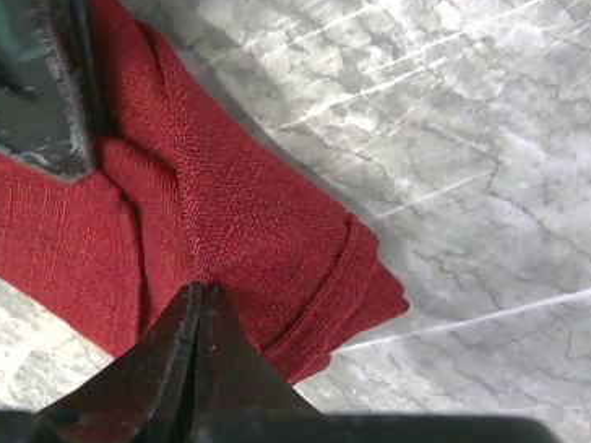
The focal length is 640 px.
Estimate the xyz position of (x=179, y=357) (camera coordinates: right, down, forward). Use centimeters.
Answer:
(-1.8, 2.1, 9.8)

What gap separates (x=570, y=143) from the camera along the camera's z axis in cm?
17.0

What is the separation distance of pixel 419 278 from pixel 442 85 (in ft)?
0.184

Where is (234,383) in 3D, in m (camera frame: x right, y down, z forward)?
(-0.009, 0.023, 0.088)

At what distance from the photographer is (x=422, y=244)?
186 millimetres

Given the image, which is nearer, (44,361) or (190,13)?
(190,13)

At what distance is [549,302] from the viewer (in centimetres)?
18.8

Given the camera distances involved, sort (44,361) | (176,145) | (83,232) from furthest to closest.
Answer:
1. (44,361)
2. (83,232)
3. (176,145)

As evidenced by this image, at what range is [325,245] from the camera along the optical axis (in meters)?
0.155

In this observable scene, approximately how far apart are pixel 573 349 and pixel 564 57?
0.276ft

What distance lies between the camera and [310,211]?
0.158 metres

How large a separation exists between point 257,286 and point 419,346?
7.4 centimetres

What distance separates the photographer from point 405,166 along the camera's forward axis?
7.00 inches

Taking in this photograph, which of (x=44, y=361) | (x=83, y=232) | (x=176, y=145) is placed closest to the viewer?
(x=176, y=145)

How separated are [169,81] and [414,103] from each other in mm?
64

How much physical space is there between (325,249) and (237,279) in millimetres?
23

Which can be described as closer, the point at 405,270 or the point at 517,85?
the point at 517,85

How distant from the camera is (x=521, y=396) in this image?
0.201 m

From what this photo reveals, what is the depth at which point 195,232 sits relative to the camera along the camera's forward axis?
0.473ft

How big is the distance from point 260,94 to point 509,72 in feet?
0.207

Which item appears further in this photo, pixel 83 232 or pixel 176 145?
pixel 83 232

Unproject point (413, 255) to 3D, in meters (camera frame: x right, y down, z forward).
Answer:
(0.033, 0.010, 0.188)

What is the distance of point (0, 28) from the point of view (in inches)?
4.90
